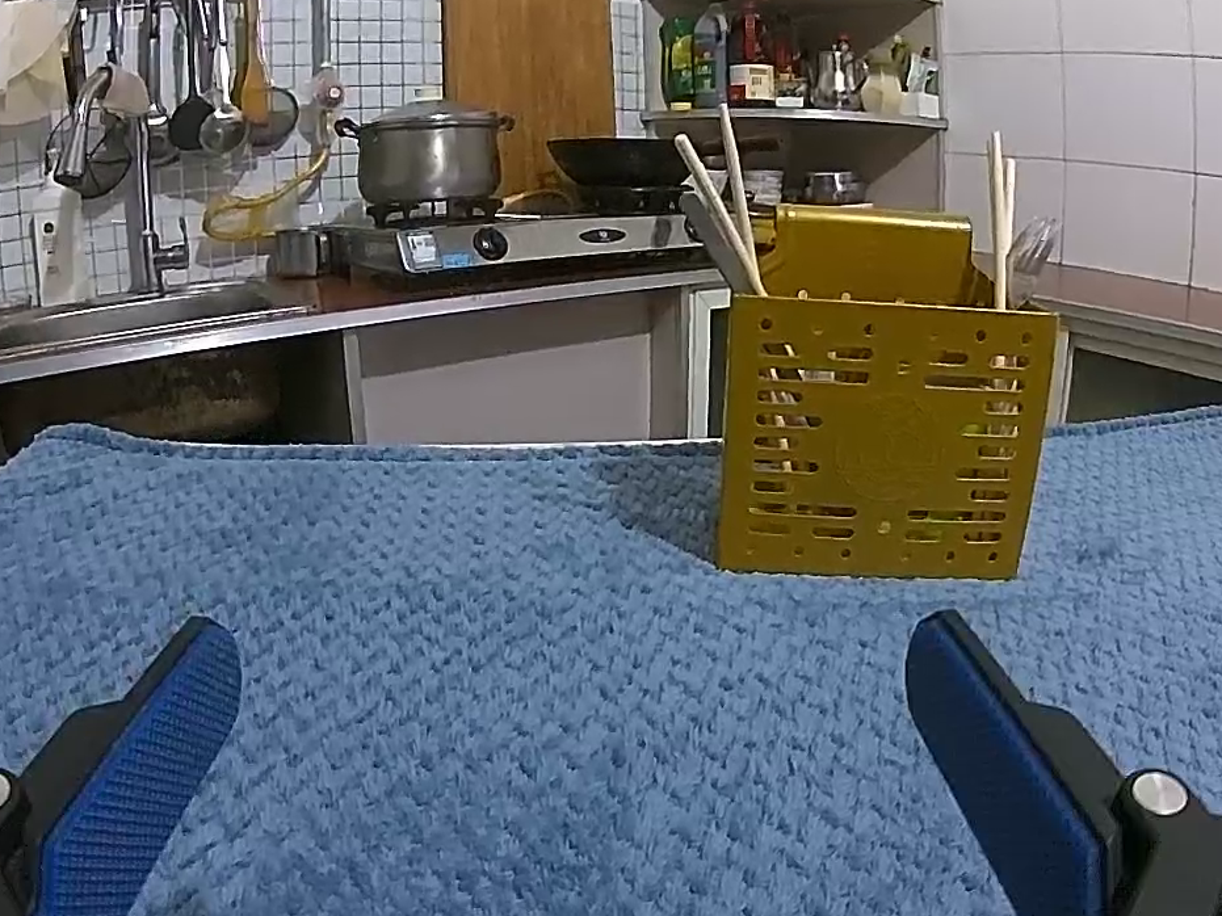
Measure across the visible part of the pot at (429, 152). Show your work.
Actual size ≈ 23.6 cm
Edge pixels: (358, 164), (499, 149)
Size in the image = sqrt((499 - 358)^2 + (164 - 149)^2) = 142 px
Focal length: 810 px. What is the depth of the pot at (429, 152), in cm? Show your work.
Depth = focal length * actual size / size in the image = 810 * 23.6 / 142 = 134.6 cm
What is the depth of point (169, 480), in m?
0.463
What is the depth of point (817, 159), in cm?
204.2
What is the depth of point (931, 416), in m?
0.331
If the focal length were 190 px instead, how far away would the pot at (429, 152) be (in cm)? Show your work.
Depth = focal length * actual size / size in the image = 190 * 23.6 / 142 = 31.6 cm
